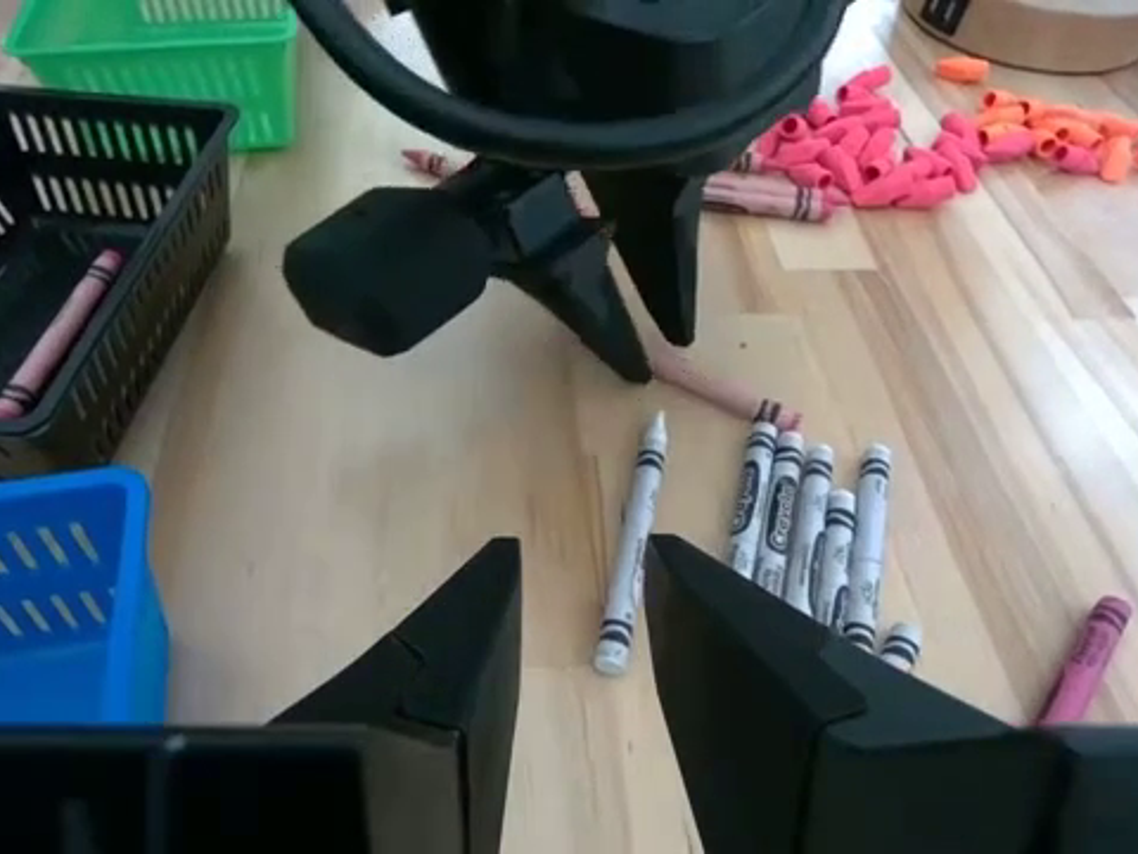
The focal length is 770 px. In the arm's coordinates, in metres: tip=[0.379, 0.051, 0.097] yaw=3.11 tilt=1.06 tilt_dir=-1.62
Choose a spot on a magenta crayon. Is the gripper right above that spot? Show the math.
Magenta crayon: at (1079, 679)
Spot straight below the gripper: (548, 785)
Offset right in the image ≈ 0.143 m
Offset up in the image ≈ 0.027 m
Image right, in the arm's axes = (cos(yaw), sin(yaw)) = (cos(3.11), sin(3.11)) = (-1.000, 0.032)
Image up, in the arm's axes = (-sin(yaw), cos(yaw)) = (-0.032, -1.000)
Move = offset right × image right + offset up × image up = 0.143 × (-1.000, 0.032) + 0.027 × (-0.032, -1.000) = (-0.144, -0.022) m
New position = tip + move = (0.379, 0.051) + (-0.144, -0.022) = (0.235, 0.029) m
Length of the move = √((-0.144)² + (-0.022)²) = 0.146 m
Lined up (within 0.02 m)? 0.146 ≥ 0.02, so no
